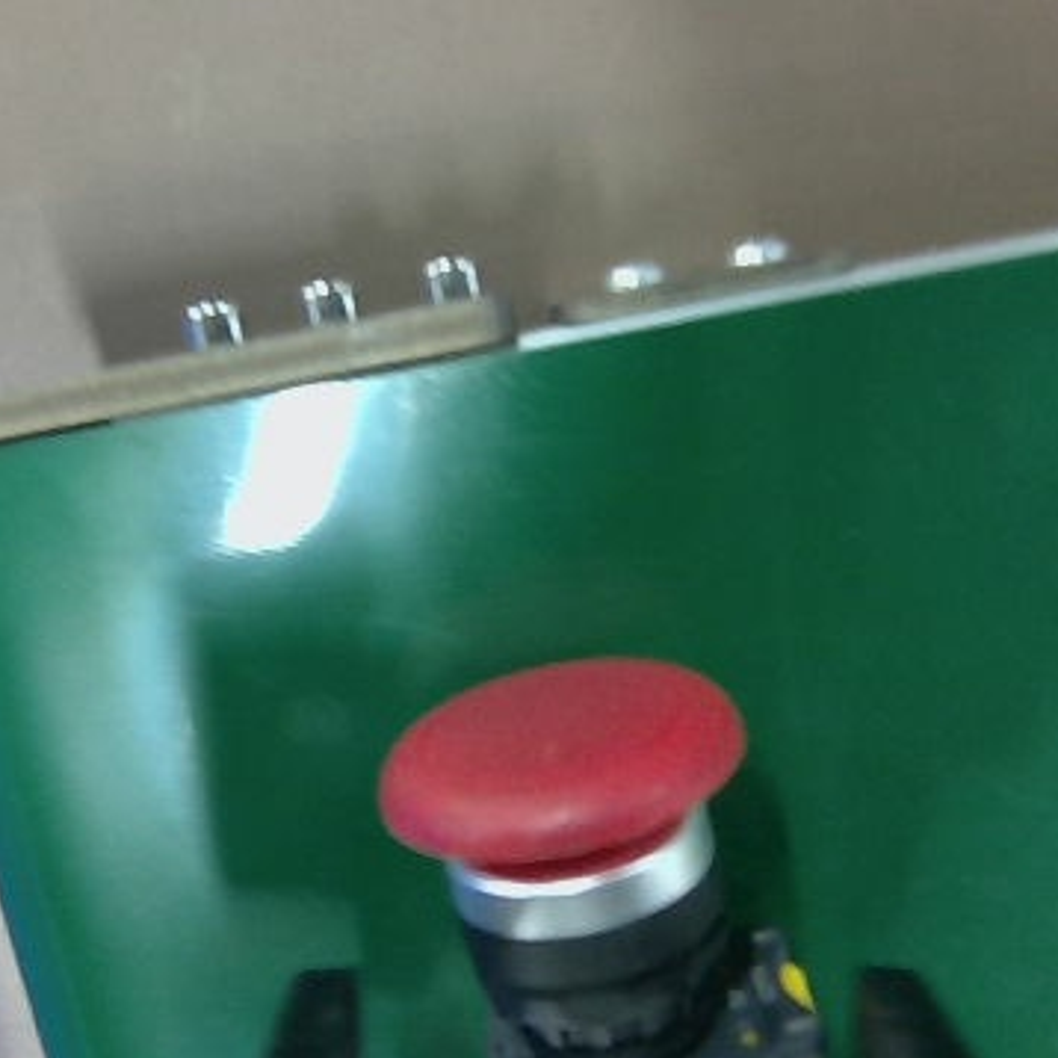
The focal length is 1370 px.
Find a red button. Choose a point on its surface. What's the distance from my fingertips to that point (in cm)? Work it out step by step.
Where the fingertips would meet: pixel (624, 1036), depth: about 16.0 cm
Red button: pixel (560, 769), depth: about 15.1 cm
Ahead = object depth - fingertip depth = 15.1 - 16.0 = -0.9 cm
Right of the fingertips: about -0.8 cm
Down from the fingertips: about -3.3 cm
Distance = sqrt(ahead^2 + right^2 + down^2) = sqrt((-0.9)^2 + (-0.8)^2 + (-3.3)^2) = 3.5 cm
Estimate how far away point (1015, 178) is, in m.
0.219
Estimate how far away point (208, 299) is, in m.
0.222
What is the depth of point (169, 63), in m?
0.215
